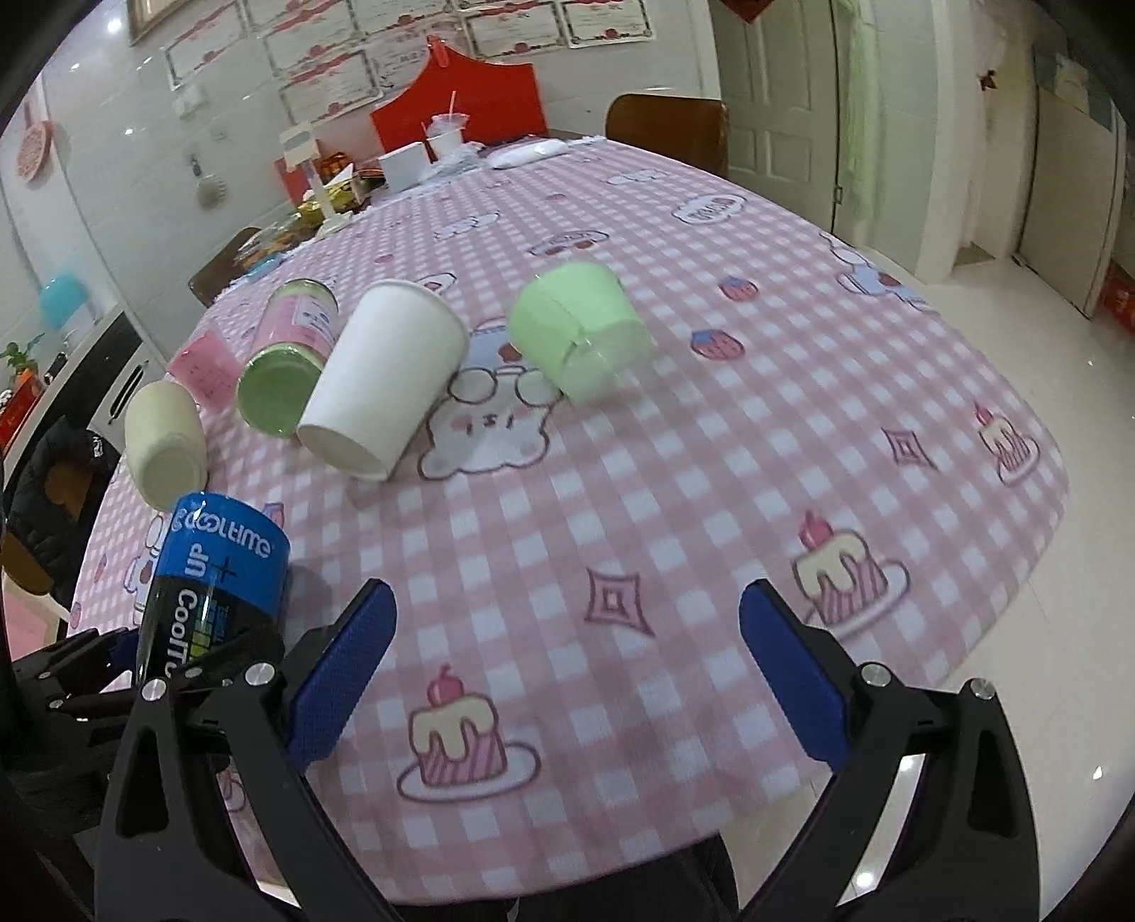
<question>To decrease the gap between the white paper cup seen at [403, 344] and the small pink cup seen at [206, 366] by moving only the white paper cup seen at [403, 344], do I sweep it left or right in the image?</question>
<answer>left</answer>
<question>Which side of the small green cup seen at [573, 321], left or right as the camera sees it, would you poke so that it slides farther from the small pink cup seen at [206, 366]?</question>
<answer>left</answer>
<question>Suppose the lens is sharp at the distance of the small green cup seen at [573, 321]. Is the small pink cup seen at [206, 366] blurry from being behind the focus or in front of the focus?</question>
<answer>behind the focus</answer>
<question>A rangefinder aimed at the small pink cup seen at [206, 366] accidentally measured the small green cup seen at [573, 321] instead. Is the resulting reading for the small pink cup seen at [206, 366] too high or too low?</question>
<answer>too low</answer>
